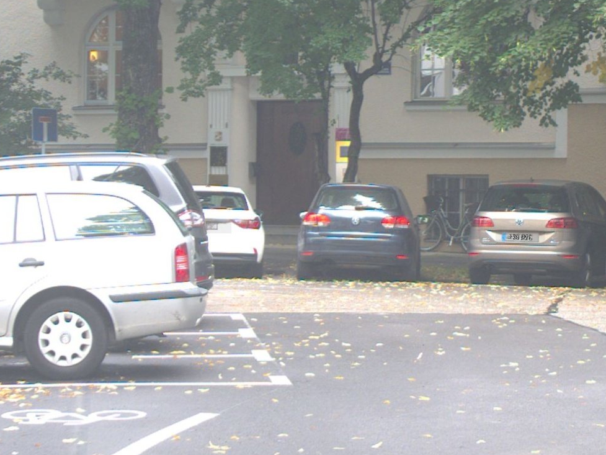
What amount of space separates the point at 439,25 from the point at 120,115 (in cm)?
1174

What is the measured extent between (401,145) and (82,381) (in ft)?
87.6

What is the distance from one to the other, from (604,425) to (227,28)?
31.0 meters

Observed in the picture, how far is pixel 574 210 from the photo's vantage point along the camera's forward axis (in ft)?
100

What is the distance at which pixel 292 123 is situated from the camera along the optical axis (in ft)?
143

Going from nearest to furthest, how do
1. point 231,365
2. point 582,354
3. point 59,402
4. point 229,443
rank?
point 229,443 → point 59,402 → point 231,365 → point 582,354

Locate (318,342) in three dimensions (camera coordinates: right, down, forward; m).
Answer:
(0.14, 1.01, 18.85)

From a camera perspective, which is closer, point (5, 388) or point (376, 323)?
point (5, 388)

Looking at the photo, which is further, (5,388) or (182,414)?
(5,388)

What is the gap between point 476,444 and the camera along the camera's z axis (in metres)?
12.2

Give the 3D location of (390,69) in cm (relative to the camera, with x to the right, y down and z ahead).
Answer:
(143, -258, 3495)

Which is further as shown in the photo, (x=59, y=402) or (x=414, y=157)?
(x=414, y=157)

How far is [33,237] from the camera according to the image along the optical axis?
1550cm

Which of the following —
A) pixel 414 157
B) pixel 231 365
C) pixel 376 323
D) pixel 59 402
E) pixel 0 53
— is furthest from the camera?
pixel 0 53

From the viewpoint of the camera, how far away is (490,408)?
45.4 feet

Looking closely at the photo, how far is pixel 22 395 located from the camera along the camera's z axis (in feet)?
47.3

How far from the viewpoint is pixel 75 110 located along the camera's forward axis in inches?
1488

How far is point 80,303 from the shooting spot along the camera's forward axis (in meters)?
15.5

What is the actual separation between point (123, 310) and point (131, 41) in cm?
2970

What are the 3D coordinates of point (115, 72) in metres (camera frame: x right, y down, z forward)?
(-3.98, -3.26, 44.92)

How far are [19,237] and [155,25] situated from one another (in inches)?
868

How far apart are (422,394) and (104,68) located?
31.1m

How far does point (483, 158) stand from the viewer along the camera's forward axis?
41.1 m
